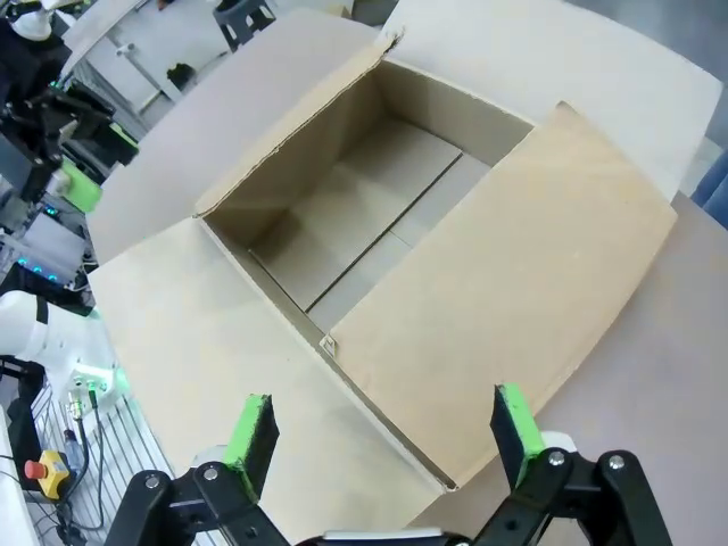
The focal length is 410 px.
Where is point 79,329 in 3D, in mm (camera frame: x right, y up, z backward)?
(-504, -83, -591)

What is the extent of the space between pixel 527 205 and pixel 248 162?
10.43 inches

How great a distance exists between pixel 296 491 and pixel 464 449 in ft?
0.35

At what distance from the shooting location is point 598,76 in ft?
0.88

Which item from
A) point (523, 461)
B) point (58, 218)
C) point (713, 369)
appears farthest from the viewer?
point (58, 218)

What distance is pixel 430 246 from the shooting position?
9.71 inches

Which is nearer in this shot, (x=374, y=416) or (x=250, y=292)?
(x=374, y=416)

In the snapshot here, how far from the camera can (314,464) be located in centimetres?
24.5

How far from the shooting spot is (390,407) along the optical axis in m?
0.23

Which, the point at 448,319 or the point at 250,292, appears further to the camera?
the point at 250,292

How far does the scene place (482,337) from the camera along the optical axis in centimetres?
23.4

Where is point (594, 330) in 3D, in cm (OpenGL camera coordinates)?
(13.7, -3.0, -22.6)

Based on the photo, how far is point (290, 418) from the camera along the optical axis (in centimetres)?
26.6

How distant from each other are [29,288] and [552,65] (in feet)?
6.96

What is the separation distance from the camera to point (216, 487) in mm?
89

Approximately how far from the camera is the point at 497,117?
32.7cm

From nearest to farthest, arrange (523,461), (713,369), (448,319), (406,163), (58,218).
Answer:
1. (523,461)
2. (448,319)
3. (713,369)
4. (406,163)
5. (58,218)

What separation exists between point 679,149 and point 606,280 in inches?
5.08

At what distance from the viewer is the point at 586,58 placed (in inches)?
10.79

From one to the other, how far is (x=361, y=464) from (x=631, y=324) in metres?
0.26

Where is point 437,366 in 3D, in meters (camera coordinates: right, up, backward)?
(0.039, -0.049, -0.234)

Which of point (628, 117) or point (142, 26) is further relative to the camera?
point (142, 26)

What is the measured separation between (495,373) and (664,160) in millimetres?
205
